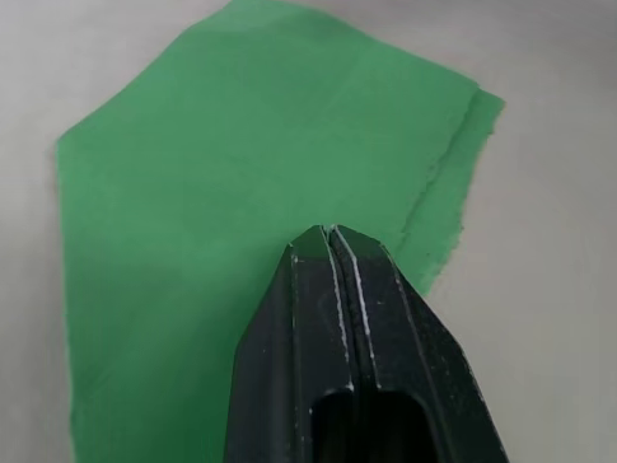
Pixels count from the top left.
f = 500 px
- point (158, 122) z-depth: 12.3 centimetres
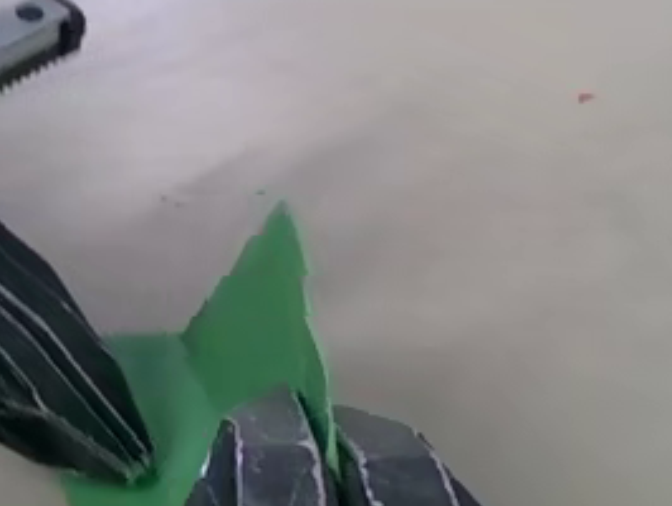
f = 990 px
- point (392, 74) z-depth: 25.8 centimetres
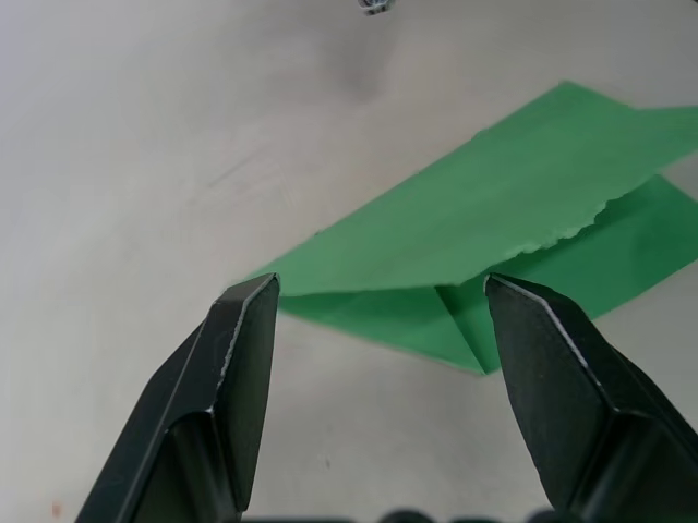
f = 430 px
- point (640, 315) z-depth: 11.9 centimetres
